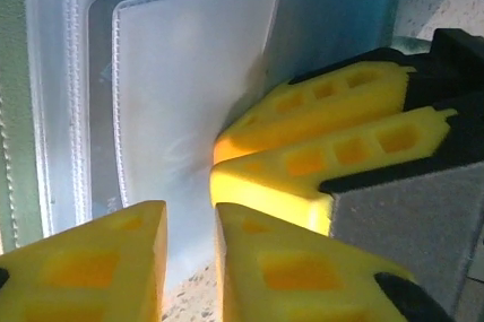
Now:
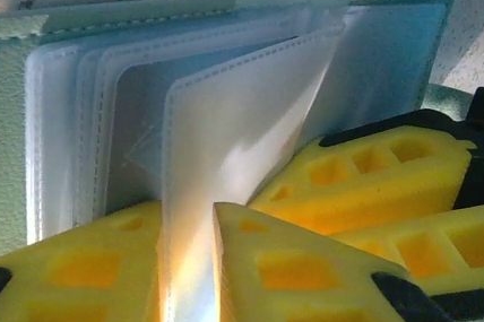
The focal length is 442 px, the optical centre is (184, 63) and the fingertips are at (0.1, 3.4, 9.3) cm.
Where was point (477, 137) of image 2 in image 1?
[420, 64]
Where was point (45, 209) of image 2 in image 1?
[46, 110]
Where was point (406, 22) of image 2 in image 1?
out of view
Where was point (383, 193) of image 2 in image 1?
[335, 112]
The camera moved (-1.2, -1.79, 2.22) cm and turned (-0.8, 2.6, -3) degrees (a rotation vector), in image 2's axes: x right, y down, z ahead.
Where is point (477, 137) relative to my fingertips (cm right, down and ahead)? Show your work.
Match in image 1: (420, 64)
Lens distortion: small
With the camera's turn undone = (420, 64) rotated by (0.8, -2.6, 3) degrees = (395, 69)
Parallax in x = 395 - 477 = -82 px
Pixels from centre = 395 - 184 = 211 px
Depth = (focal length * move right - pixels from centre * move ahead) / parallax = (442 * (-1.2) - 211 * 2.22) / (-82) = (-530.4 - 468.42) / (-82) = -998.82 / (-82) = 12.2 cm
Right of the camera = (x - centre x) * depth / focal length = (477 - 184) * 12.2 / 442 = 8.1 cm
Down from the camera = (y - centre y) * depth / focal length = (137 - 63) * 12.2 / 442 = 2.0 cm
Offset = (right, down, depth) - fingertips = (8.1, 2.0, 12.2) - (0.1, 3.4, 9.3) = (8.0, -1.4, 2.9) cm
If I closed now, would that point be between the fingertips? no
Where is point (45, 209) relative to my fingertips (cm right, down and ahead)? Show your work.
Match in image 1: (46, 110)
Lens distortion: small
With the camera's turn undone = (46, 110) rotated by (0.8, -2.6, 3) degrees = (22, 97)
Parallax in y = 97 - 209 = -112 px
Pixels from centre = 97 - 63 = 34 px
Depth = (focal length * move down - pixels from centre * move ahead) / parallax = (442 * (-1.79) - 34 * 2.22) / (-112) = (-791.18 - 75.48) / (-112) = -866.66 / (-112) = 7.7 cm
Right of the camera = (x - centre x) * depth / focal length = (45 - 184) * 7.7 / 442 = -2.4 cm
Down from the camera = (y - centre y) * depth / focal length = (209 - 63) * 7.7 / 442 = 2.5 cm
Offset = (right, down, depth) - fingertips = (-2.4, 2.5, 7.7) - (0.1, 3.4, 9.3) = (-2.5, -0.9, -1.6) cm
If I closed now, would that point be between the fingertips? maybe
